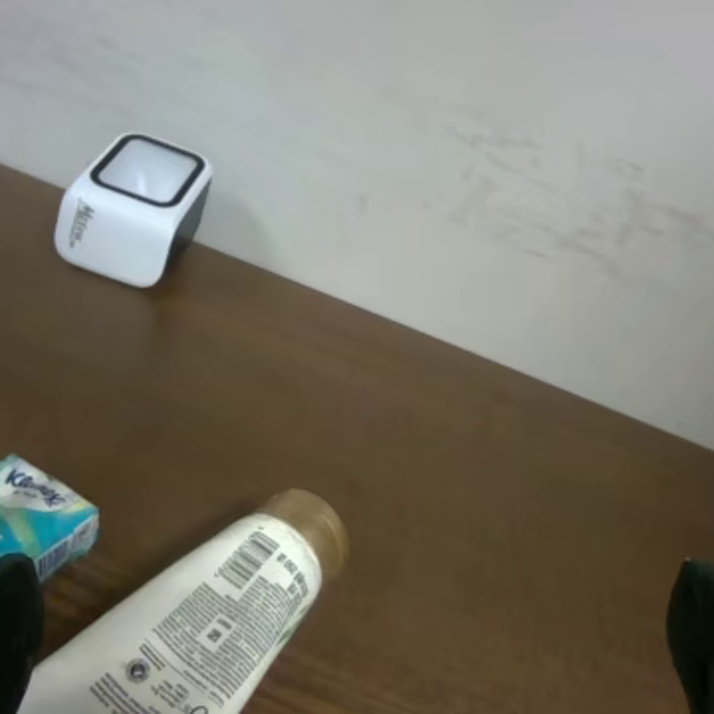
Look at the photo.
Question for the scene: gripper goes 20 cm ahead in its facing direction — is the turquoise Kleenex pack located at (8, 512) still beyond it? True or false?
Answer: False
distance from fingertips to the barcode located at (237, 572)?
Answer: 17.6 cm
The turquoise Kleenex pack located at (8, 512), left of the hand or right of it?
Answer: Left
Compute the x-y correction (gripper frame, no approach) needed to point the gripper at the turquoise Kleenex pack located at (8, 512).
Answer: Left: 14.1 cm and down: 9.6 cm
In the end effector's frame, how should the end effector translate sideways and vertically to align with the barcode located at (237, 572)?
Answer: Left: 4.7 cm and down: 11.4 cm
